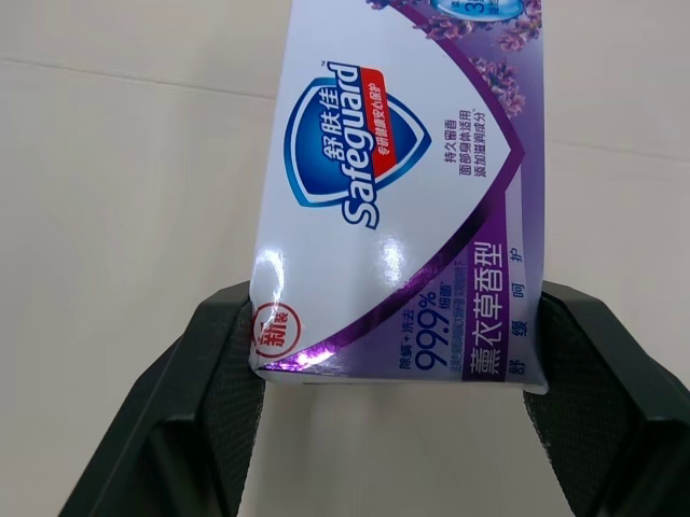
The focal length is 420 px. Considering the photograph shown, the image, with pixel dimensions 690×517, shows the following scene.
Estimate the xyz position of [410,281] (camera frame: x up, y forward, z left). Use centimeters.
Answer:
(-0.4, 7.8, -1.2)

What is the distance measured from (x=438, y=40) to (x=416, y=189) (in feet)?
0.125

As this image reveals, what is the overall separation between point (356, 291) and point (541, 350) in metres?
0.036

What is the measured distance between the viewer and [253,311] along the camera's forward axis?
80 mm

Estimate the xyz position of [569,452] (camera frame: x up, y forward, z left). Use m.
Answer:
(-0.033, 0.072, -0.038)

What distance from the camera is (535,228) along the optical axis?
0.265ft

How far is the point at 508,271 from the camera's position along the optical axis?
7.8 cm

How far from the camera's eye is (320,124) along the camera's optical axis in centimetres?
8.9

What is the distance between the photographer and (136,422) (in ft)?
0.193

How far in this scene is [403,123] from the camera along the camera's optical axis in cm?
8.9

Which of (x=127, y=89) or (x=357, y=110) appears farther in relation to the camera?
(x=127, y=89)

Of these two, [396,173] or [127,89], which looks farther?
[127,89]

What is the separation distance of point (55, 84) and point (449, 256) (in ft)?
0.519

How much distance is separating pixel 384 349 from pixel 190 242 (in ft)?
0.245

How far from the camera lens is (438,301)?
7.7 centimetres

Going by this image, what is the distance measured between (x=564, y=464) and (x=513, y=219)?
4.6 centimetres

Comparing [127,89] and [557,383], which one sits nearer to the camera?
[557,383]

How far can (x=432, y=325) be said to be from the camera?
75 millimetres

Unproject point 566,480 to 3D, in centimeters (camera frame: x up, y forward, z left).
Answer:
(-3.9, 7.3, -3.9)

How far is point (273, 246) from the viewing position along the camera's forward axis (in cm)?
8.2

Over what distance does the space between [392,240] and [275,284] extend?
2.4 centimetres
